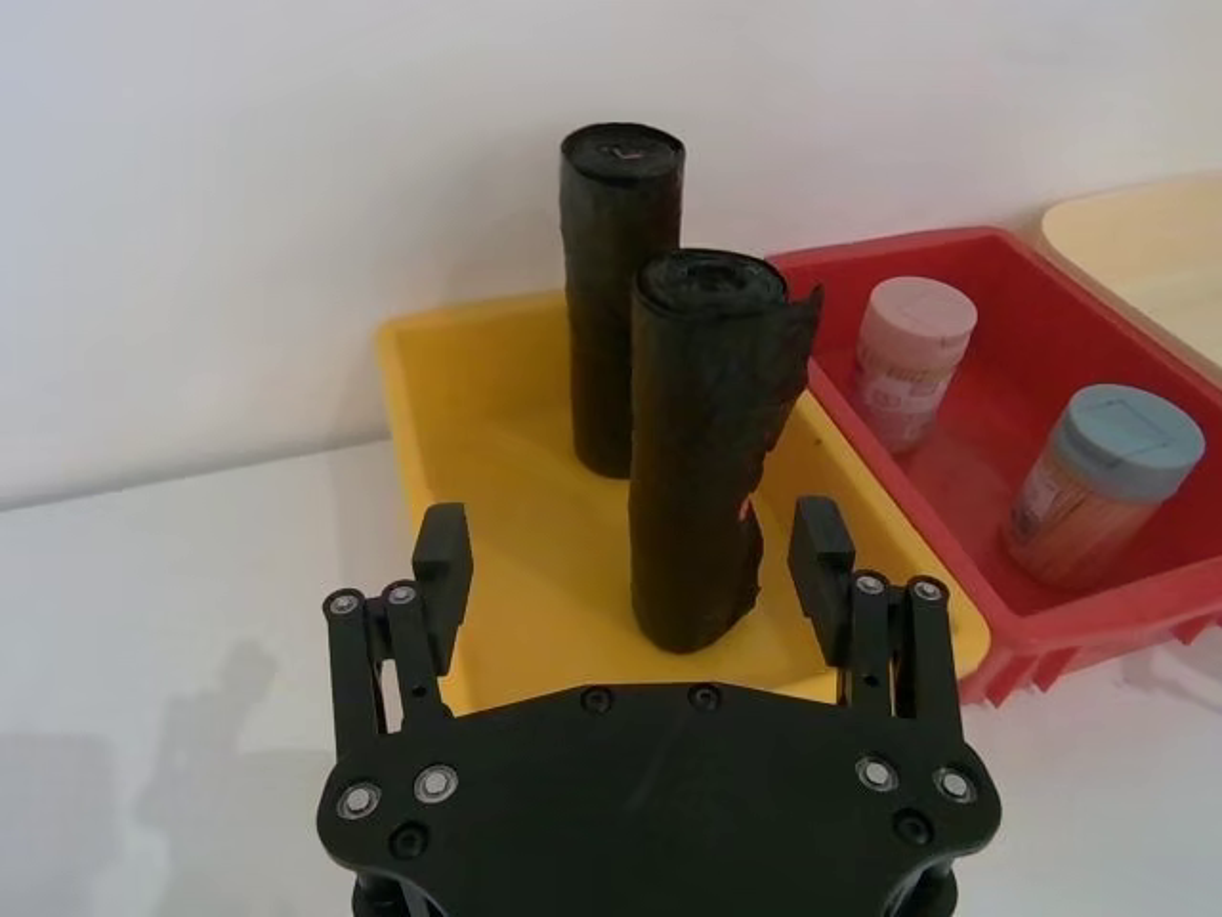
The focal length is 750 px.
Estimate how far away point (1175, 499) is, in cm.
35.7
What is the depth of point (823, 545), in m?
0.159
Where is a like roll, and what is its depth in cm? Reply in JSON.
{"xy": [611, 289], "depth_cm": 29.3}
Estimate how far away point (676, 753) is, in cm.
10.6
